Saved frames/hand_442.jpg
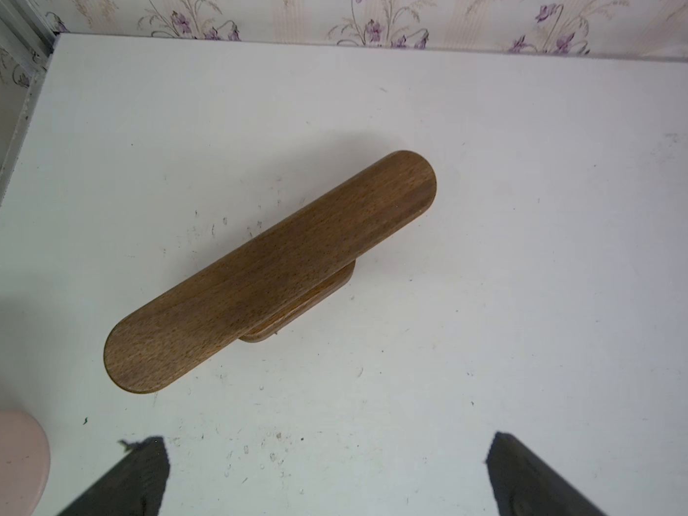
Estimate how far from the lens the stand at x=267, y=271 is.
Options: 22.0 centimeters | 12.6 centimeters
22.0 centimeters

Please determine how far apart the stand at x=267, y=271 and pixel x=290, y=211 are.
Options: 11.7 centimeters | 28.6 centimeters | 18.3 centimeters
11.7 centimeters

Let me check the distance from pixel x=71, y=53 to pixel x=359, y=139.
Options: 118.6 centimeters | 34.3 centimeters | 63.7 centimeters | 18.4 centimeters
34.3 centimeters

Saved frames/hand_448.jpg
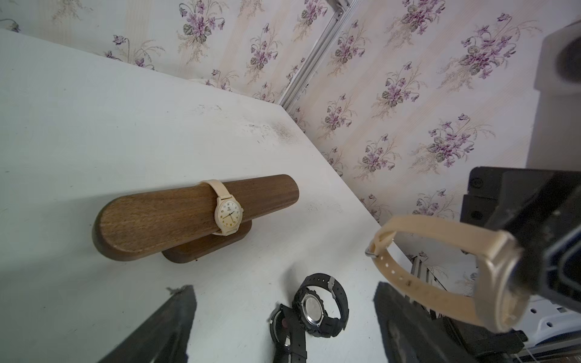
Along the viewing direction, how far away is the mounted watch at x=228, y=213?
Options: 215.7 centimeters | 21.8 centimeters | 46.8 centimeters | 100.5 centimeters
21.8 centimeters

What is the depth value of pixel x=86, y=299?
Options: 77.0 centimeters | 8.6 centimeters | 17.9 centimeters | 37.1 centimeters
17.9 centimeters

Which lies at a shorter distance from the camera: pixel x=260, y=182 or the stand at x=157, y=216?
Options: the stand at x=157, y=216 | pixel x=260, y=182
the stand at x=157, y=216

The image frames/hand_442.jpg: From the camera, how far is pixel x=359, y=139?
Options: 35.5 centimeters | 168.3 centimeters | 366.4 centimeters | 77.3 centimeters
35.5 centimeters

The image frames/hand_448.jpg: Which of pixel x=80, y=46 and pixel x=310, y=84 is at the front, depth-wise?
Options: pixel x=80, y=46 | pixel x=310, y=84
pixel x=80, y=46

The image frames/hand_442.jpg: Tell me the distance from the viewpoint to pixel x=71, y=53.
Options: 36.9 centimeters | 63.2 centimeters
36.9 centimeters

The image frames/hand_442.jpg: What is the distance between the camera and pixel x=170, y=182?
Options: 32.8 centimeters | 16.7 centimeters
32.8 centimeters

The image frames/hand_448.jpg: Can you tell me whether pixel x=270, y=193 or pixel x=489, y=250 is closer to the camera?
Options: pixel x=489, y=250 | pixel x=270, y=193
pixel x=489, y=250

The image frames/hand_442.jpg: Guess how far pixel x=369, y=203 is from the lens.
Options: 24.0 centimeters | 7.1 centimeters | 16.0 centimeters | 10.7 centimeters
24.0 centimeters

